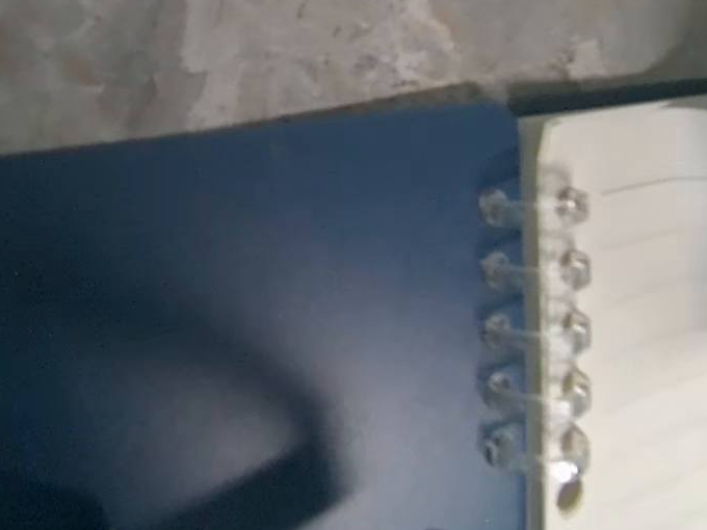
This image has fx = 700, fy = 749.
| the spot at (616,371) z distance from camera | 14 cm. |
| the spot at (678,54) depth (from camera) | 13 cm. |
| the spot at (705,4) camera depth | 13 cm. |
